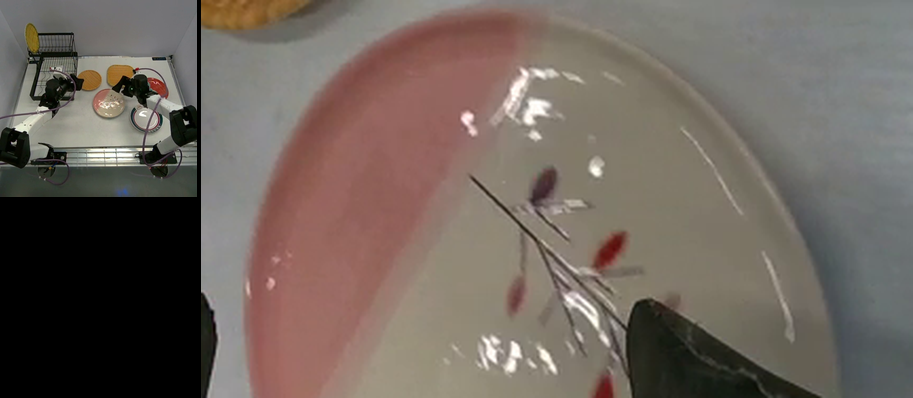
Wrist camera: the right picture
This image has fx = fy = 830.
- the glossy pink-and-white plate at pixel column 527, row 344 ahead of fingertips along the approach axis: 0.04 metres.
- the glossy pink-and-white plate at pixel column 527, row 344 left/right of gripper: Right.
